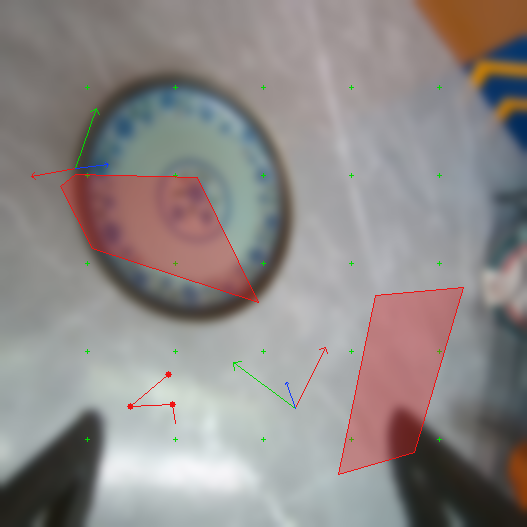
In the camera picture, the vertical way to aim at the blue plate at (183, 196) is up.
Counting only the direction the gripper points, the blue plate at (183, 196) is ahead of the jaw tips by 14 centimetres.
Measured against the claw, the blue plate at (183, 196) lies left.
